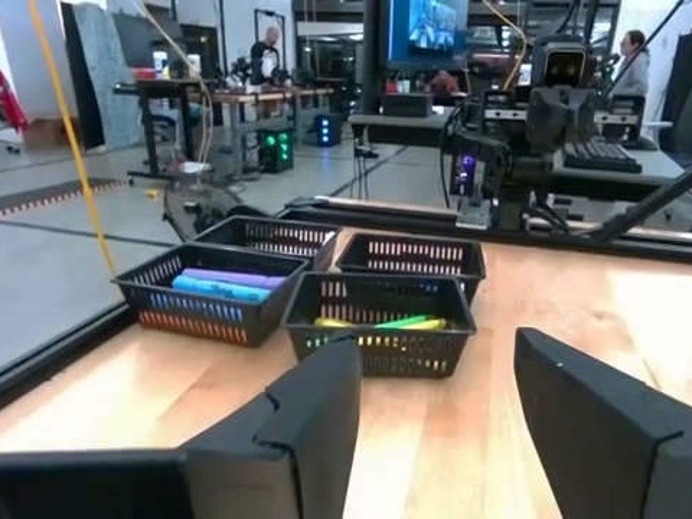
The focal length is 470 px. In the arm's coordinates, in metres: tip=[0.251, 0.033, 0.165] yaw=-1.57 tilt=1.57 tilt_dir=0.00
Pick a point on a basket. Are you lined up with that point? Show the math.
Basket: at (368, 300)
Going straight down, the gripper lands: below the image
Offset right in the image ≈ -0.027 m
Offset up in the image ≈ 0.338 m
Image right, in the arm's axes = (cos(yaw), sin(yaw)) = (cos(-1.57), sin(-1.57)) = (0.001, -1.000)
Image up, in the arm's axes = (-sin(yaw), cos(yaw)) = (1.000, 0.001)
Move = offset right × image right + offset up × image up = -0.027 × (0.001, -1.000) + 0.338 × (1.000, 0.001) = (0.338, 0.027) m
Target = tip + move = (0.251, 0.033) + (0.338, 0.027) = (0.589, 0.060) m
Length of the move = √(0.338² + 0.027²) = 0.339 m
Lined up (within 0.02 m)? 0.339 ≥ 0.02, so no
